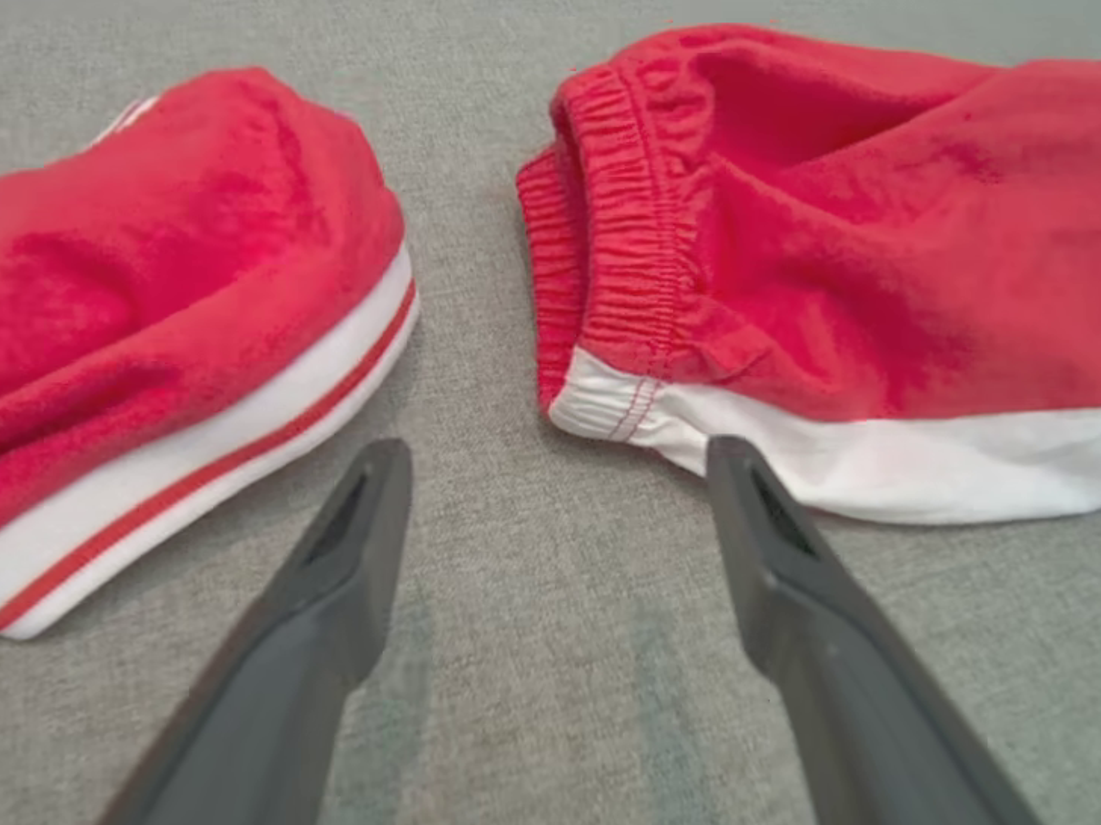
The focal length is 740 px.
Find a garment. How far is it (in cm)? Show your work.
Location: (1030, 284)
Edges: (994, 68), (1011, 518)
Span in pixels = sqrt((1011 - 994)**2 + (518 - 68)**2) = 450 px
True span ~ 10.9 cm
Depth = focal length * true span / span in pixels = 740 * 10.9 / 450 = 17.9 cm
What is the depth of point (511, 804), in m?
0.13
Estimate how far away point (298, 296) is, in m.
0.13
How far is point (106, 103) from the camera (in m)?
0.21
